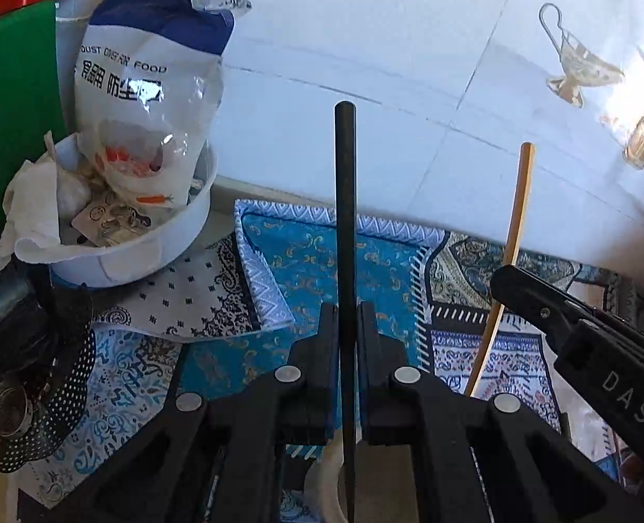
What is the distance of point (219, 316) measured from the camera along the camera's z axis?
278 millimetres

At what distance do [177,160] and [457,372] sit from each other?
0.310 m

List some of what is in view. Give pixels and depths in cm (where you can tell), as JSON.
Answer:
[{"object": "white bowl", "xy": [140, 255], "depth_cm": 19.1}, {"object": "plastic food bag", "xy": [150, 93], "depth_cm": 15.9}, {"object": "cream round cup", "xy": [375, 501]}, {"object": "black chopstick", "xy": [345, 208]}]

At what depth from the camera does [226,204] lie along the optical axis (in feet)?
1.119

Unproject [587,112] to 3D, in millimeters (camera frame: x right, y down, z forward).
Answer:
(265, -144, 213)

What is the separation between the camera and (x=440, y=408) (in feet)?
0.221

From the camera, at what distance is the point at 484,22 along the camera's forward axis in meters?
0.184

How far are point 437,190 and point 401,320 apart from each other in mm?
142

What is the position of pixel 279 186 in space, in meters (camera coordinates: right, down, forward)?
(-0.047, -0.081, 0.340)

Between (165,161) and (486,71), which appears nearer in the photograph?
(165,161)

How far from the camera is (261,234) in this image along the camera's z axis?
1.143 feet

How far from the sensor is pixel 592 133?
0.227 metres

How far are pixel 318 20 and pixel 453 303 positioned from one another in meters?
0.329

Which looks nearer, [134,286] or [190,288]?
[134,286]

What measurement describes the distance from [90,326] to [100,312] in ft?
0.065

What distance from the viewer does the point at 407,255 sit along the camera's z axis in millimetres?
368

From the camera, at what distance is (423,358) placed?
0.297 metres

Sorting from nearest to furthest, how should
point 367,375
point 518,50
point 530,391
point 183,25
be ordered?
point 367,375
point 183,25
point 518,50
point 530,391
